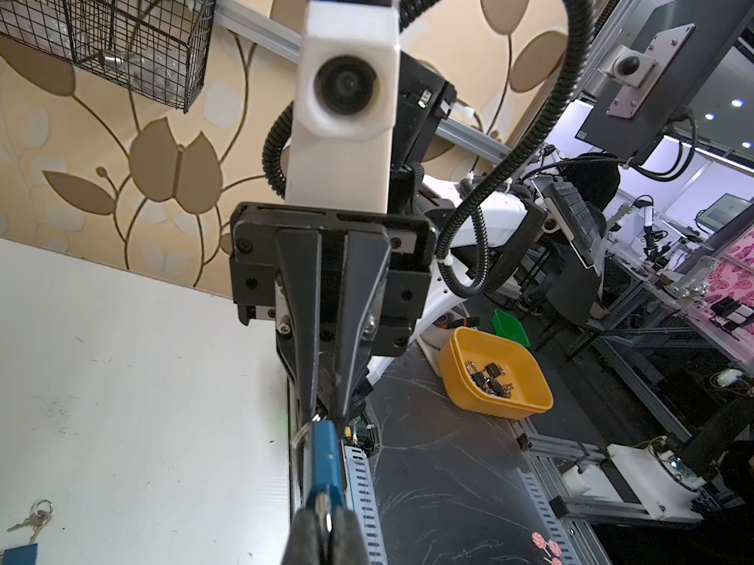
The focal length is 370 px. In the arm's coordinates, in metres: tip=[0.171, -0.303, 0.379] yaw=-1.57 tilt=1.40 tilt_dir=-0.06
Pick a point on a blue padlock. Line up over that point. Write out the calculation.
Blue padlock: pixel (10, 563)
Where the gripper would land: below the picture
Error right in the picture ≈ -0.177 m
Error up in the picture ≈ 0.102 m
Picture right, in the arm's axes = (cos(yaw), sin(yaw)) = (cos(-1.57), sin(-1.57)) = (0.001, -1.000)
Picture up, in the arm's axes = (-sin(yaw), cos(yaw)) = (1.000, 0.001)
Move = error right × picture right + error up × picture up = -0.177 × (0.001, -1.000) + 0.102 × (1.000, 0.001) = (0.102, 0.177) m
Goal = tip + move = (0.171, -0.303) + (0.102, 0.177) = (0.273, -0.126) m
Length of the move = √(0.102² + 0.177²) = 0.204 m
Lined up before the move (within 0.02 m)? 0.204 ≥ 0.02, so no
